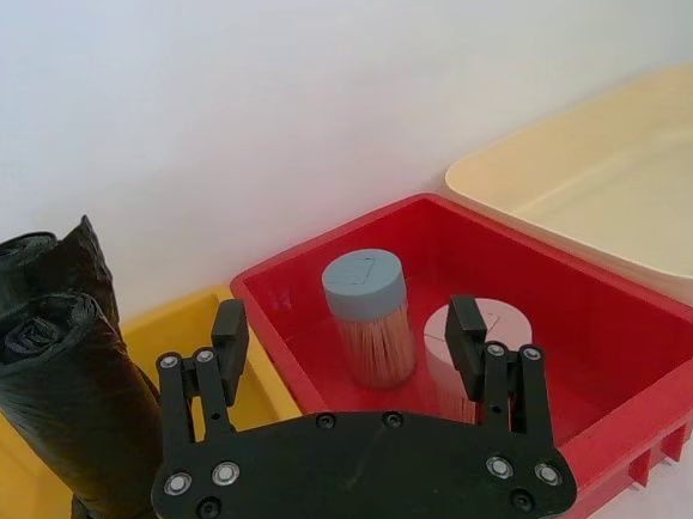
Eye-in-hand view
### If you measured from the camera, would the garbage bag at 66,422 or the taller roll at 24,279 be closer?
Going with the garbage bag.

